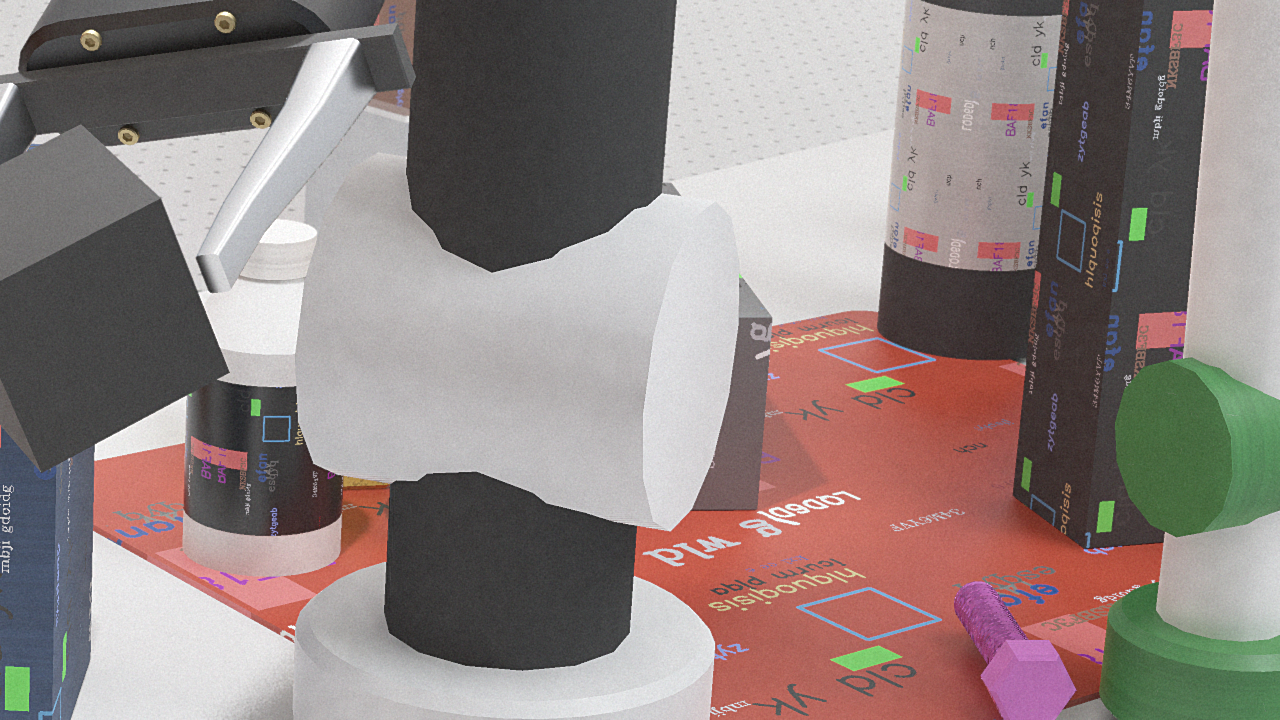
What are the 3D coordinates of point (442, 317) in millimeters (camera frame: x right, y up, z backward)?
(-58, 12, -1041)

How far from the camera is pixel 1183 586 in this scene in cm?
114.1

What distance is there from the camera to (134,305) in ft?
2.45

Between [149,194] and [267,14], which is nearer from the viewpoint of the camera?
[149,194]

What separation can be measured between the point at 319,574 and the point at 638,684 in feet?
0.66

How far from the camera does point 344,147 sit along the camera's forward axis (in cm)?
311.5

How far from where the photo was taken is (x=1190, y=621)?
114.2 cm

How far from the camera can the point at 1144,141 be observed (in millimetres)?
1266

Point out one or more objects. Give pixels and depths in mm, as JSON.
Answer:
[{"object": "bottle", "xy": [256, 430], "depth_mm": 1216}]

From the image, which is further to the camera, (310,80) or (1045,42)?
(1045,42)

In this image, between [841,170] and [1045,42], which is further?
[841,170]

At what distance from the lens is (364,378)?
1.05 metres

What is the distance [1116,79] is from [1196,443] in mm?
200

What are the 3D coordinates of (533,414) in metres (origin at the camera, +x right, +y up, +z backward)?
(-0.031, -0.016, -1.037)

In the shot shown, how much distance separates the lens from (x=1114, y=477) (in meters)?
1.30

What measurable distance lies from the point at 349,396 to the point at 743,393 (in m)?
0.28

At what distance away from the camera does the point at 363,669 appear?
3.512 ft

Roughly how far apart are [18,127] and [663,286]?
250 mm
